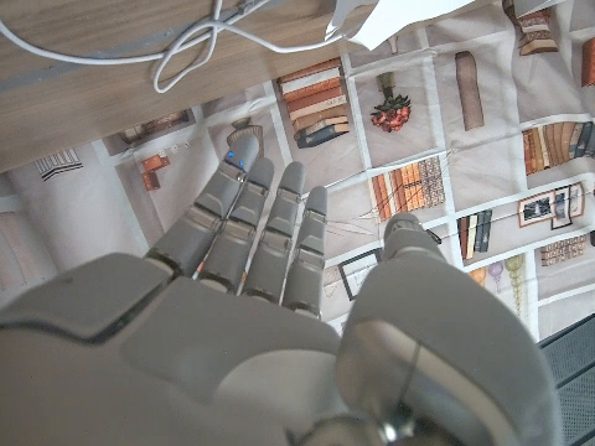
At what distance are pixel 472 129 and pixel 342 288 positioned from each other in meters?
0.47

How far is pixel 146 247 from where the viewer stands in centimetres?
55.8

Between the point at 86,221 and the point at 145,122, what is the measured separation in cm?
21.2

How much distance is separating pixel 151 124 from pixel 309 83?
319mm

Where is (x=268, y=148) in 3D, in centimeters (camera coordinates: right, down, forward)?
(-6.1, -14.4, 58.0)

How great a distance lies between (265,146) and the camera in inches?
22.78

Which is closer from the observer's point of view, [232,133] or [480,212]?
[232,133]

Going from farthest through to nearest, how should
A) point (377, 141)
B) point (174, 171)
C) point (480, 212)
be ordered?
point (480, 212), point (377, 141), point (174, 171)

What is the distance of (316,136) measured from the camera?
1.959ft

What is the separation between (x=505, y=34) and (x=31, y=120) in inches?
35.47

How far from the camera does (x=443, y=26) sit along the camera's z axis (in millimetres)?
624

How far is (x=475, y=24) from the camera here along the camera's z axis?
2.095 ft

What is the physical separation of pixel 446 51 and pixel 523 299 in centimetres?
63.9

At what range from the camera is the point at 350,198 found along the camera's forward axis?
633mm

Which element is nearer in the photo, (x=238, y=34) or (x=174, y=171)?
(x=238, y=34)

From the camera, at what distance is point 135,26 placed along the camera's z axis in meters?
0.24

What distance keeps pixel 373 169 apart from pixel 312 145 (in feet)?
0.49

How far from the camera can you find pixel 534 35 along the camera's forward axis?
25.88 inches

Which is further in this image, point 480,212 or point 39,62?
point 480,212

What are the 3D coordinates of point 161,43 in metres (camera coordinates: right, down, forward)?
(-0.137, -0.167, 0.281)

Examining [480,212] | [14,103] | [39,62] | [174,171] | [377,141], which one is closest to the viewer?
[39,62]

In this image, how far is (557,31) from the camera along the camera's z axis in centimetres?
70.0

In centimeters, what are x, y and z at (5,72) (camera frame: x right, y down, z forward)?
(-24.5, -11.7, 23.1)
